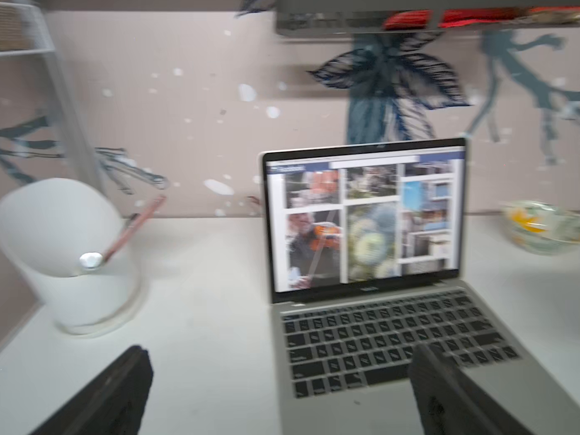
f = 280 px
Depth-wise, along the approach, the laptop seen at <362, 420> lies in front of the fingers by 0.098m.
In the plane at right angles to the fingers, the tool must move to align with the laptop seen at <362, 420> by 0.083m to the right and 0.234m down.
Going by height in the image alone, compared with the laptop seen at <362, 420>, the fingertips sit higher.
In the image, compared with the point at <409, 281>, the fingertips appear lower.
